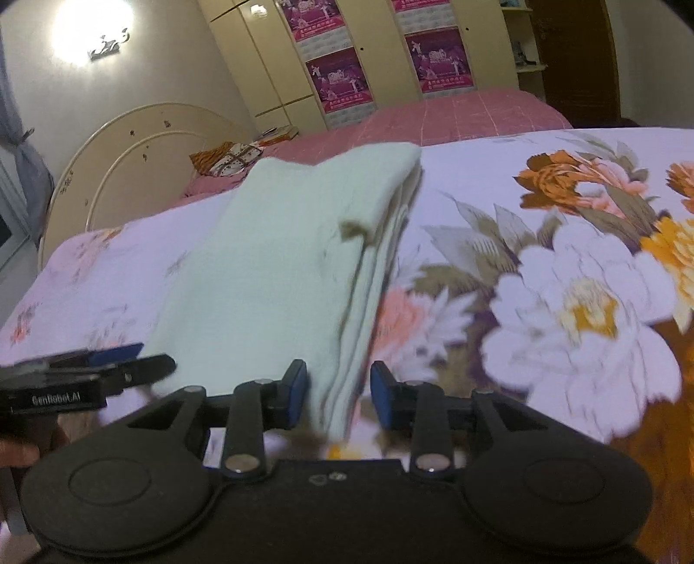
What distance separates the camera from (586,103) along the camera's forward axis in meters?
1.950

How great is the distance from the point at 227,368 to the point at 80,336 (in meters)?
0.310

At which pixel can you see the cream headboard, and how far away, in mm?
[130, 148], 1304 mm

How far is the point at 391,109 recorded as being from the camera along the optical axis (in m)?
1.614

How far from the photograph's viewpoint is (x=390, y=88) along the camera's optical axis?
2022mm

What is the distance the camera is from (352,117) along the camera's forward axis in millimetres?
2244

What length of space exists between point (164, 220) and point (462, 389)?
539 mm

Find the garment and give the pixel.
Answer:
(278,269)

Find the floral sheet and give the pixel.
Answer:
(564,304)

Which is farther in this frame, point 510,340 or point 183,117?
point 183,117

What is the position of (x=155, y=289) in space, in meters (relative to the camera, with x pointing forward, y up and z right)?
(0.315, 0.010, -0.207)

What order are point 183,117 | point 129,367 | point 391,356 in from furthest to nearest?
point 183,117 → point 129,367 → point 391,356

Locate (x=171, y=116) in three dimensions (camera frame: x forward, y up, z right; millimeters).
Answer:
(1532, 1103, -1040)

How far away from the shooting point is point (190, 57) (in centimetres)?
161.7

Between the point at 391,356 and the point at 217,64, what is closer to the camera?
the point at 391,356

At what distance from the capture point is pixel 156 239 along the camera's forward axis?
17.03 inches

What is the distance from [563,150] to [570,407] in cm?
26.2

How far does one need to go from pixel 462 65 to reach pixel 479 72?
0.138 meters

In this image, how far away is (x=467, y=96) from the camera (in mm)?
1458

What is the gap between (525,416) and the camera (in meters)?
0.072
